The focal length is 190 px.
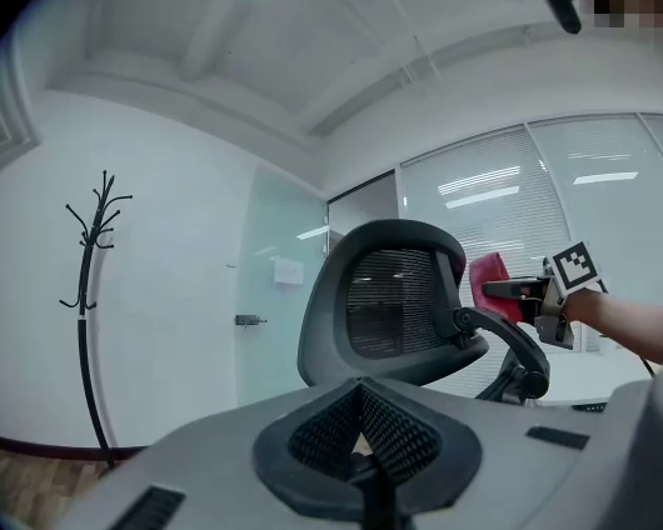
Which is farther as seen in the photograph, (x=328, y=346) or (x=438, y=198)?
(x=438, y=198)

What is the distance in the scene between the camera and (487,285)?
26.7 cm

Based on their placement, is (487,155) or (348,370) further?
(487,155)

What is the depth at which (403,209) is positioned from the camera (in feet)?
4.772

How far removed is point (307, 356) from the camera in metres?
0.158

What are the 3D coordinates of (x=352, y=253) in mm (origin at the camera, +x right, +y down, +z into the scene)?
(21, -13, 197)

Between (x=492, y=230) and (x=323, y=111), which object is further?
(x=323, y=111)

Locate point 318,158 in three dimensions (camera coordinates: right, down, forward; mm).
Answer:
(-202, -1459, 2433)

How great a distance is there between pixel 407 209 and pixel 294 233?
104.7cm

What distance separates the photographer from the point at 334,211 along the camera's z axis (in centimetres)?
214.7

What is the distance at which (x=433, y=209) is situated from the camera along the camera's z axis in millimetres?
1278

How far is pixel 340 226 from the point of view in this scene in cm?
206.6

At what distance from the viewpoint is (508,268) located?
0.854 metres

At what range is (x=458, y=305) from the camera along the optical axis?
20.1 cm

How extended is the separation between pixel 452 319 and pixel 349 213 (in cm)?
191.1

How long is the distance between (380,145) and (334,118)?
1006 millimetres

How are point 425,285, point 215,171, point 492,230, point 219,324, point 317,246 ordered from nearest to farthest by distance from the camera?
1. point 425,285
2. point 492,230
3. point 219,324
4. point 215,171
5. point 317,246

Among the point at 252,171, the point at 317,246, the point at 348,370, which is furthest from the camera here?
the point at 317,246

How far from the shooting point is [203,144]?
4.400ft

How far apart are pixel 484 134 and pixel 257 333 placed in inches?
92.95

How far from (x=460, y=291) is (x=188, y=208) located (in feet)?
6.494

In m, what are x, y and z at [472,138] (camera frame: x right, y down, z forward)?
(1.052, -1.026, 1.093)

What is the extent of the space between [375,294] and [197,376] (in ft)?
4.888
